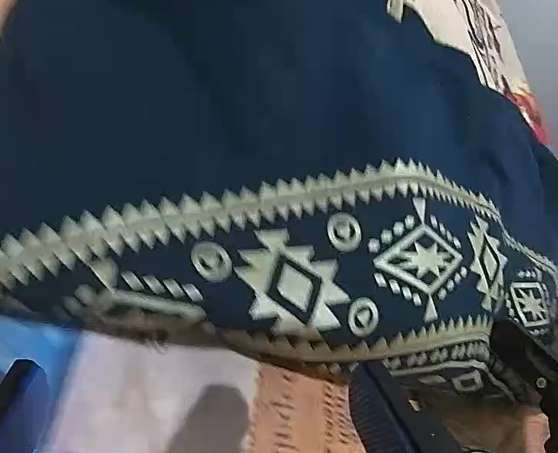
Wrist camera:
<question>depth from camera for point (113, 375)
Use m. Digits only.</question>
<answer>0.141</answer>
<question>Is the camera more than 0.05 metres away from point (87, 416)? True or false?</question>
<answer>true</answer>
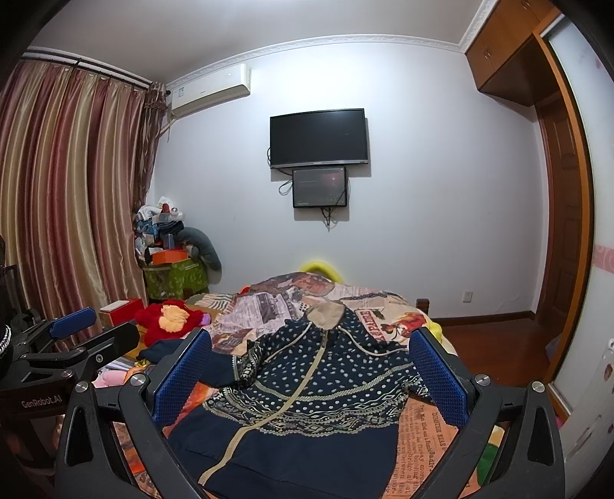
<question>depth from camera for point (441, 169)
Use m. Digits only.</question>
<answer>1.514</answer>
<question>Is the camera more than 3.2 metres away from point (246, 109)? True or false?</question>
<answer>false</answer>
